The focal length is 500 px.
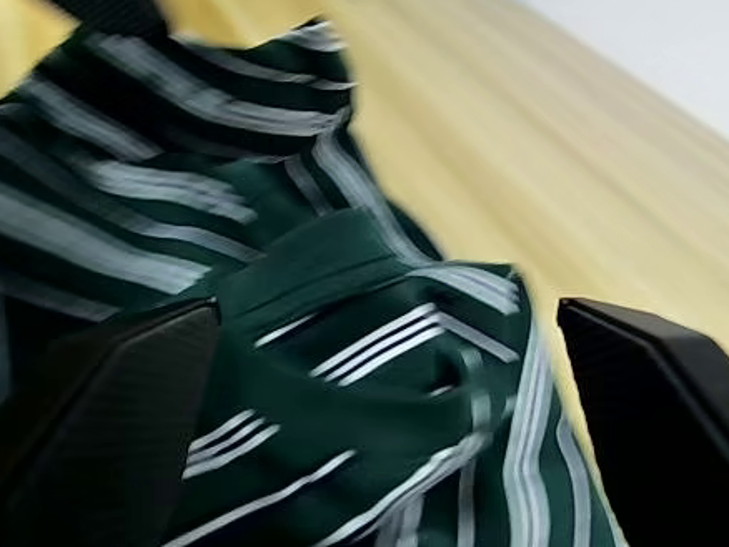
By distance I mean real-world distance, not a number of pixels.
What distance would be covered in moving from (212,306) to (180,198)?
0.095 m

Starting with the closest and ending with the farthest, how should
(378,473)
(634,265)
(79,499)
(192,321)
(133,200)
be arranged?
(79,499) < (192,321) < (378,473) < (133,200) < (634,265)

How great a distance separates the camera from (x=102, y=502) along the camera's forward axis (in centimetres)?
6.6

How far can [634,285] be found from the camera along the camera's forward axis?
298mm

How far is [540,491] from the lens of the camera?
151 mm

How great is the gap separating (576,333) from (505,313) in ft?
0.300

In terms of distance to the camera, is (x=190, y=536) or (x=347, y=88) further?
(x=347, y=88)

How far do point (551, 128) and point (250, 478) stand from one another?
431 millimetres

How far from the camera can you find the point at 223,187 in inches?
7.38

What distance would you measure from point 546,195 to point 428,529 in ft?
0.882

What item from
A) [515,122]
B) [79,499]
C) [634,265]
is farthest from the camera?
[515,122]

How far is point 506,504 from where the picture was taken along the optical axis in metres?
0.145

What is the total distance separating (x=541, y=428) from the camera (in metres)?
0.168

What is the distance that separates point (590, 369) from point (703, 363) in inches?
0.89

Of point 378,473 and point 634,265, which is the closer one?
point 378,473

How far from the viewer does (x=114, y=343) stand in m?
0.072

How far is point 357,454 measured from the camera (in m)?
0.121

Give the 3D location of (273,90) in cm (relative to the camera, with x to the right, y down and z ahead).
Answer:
(-3.6, -7.3, 20.1)

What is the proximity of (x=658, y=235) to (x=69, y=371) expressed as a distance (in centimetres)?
39.2

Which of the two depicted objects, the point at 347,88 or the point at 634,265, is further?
the point at 634,265

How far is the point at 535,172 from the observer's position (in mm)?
368

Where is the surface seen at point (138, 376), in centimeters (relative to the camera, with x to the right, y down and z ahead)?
(-3.2, 1.5, 7.4)

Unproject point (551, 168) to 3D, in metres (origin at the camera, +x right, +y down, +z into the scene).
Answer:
(0.146, -0.082, 0.386)
